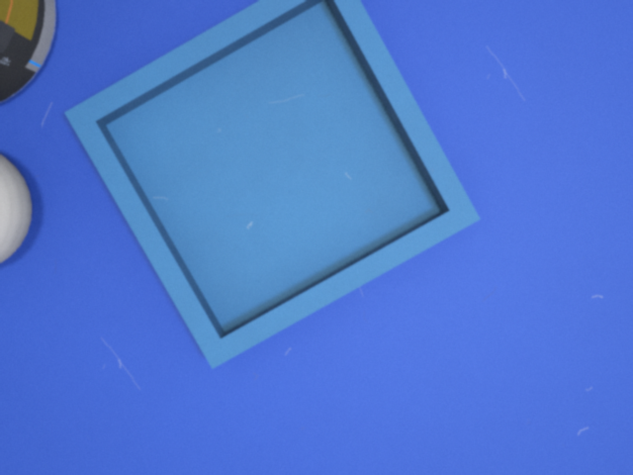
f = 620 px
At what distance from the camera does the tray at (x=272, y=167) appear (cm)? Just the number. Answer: 21.2
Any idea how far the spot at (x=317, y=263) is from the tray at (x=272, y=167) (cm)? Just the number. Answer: 3.6
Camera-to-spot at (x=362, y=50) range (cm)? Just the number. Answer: 20.0
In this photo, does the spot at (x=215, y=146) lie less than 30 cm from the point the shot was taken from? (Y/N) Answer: Y.
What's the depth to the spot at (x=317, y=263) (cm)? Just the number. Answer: 21.3
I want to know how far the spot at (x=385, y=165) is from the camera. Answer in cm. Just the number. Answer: 21.2
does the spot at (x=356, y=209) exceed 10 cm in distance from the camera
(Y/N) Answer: Y.
